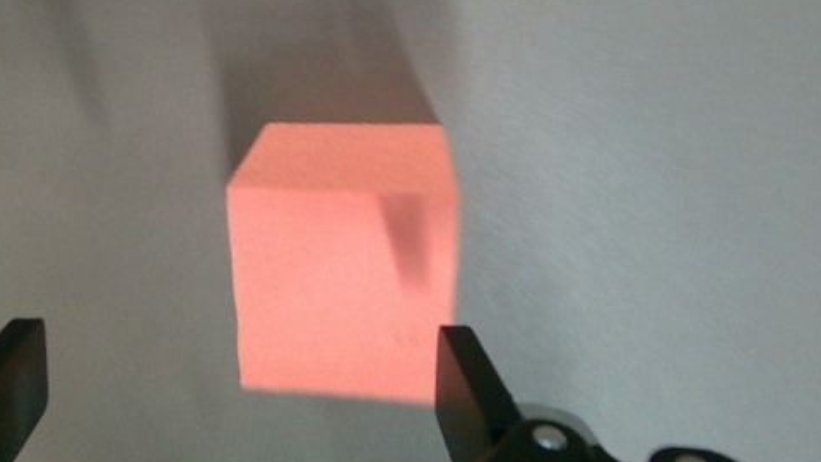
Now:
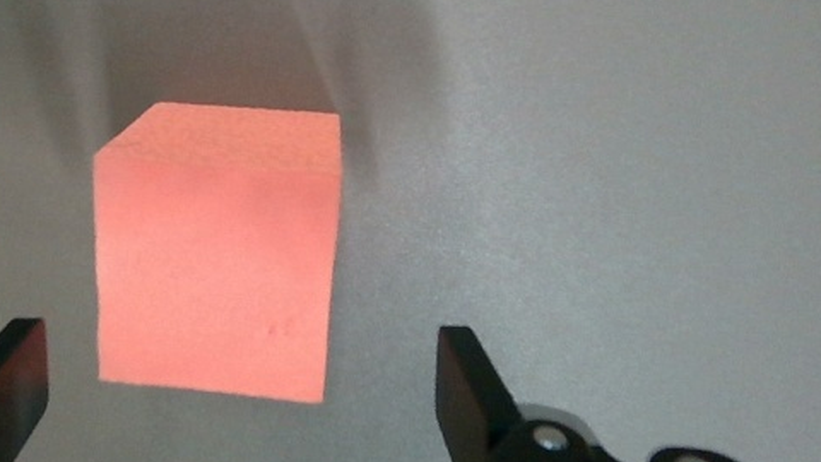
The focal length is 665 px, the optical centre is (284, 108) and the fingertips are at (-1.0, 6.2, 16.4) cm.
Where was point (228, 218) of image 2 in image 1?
[354, 237]
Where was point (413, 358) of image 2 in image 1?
[521, 357]
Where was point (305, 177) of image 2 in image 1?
[420, 194]
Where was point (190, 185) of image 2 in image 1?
[315, 208]
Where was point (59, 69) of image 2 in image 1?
[181, 92]
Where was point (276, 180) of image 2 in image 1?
[393, 198]
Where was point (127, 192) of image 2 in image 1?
[259, 217]
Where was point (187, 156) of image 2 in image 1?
[310, 182]
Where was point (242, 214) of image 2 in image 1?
[366, 234]
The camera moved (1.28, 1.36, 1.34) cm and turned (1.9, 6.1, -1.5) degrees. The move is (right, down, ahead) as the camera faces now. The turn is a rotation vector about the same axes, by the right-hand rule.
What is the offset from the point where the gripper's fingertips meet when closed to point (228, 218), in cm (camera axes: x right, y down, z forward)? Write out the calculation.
Match in image 1: (354, 237)
Lens distortion: small
With the camera's turn undone = (354, 237) rotated by (-1.9, -6.1, 1.5) degrees = (279, 260)
Parallax in x = 279 − 228 = 51 px
Pixels from centre = 279 − 284 = -5 px
Depth = (focal length × move right − pixels from centre × move ahead) ÷ parallax = (665 × 1.28 − (-5) × 1.34) ÷ 51 = (851.2 − (-6.7)) ÷ 51 = 857.9 ÷ 51 = 16.8 cm
Right of the camera = (x − centre x) × depth ÷ focal length = (228 − 284) × 16.8 ÷ 665 = -1.4 cm
Down from the camera = (y − centre y) × depth ÷ focal length = (218 − 108) × 16.8 ÷ 665 = 2.8 cm
From the fingertips = (right, down, depth) − fingertips = (-1.4, 2.8, 16.8) − (-1.0, 6.2, 16.4) = (-0.4, -3.4, 0.4) cm
Would closing now pinch that exact spot? no
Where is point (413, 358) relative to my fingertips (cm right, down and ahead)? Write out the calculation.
Match in image 1: (521, 357)
Lens distortion: small
With the camera's turn undone = (521, 357) rotated by (-1.9, -6.1, 1.5) degrees = (440, 379)
Parallax in x = 440 − 413 = 27 px
Pixels from centre = 440 − 284 = 156 px
Depth = (focal length × move right − pixels from centre × move ahead) ÷ parallax = (665 × 1.28 − 156 × 1.34) ÷ 27 = (851.2 − 209.04) ÷ 27 = 642.16 ÷ 27 = 23.8 cm
Right of the camera = (x − centre x) × depth ÷ focal length = (413 − 284) × 23.8 ÷ 665 = 4.6 cm
Down from the camera = (y − centre y) × depth ÷ focal length = (358 − 108) × 23.8 ÷ 665 = 8.9 cm
From the fingertips = (right, down, depth) − fingertips = (4.6, 8.9, 23.8) − (-1.0, 6.2, 16.4) = (5.6, 2.7, 7.4) cm
Would closing now pinch that exact spot? no
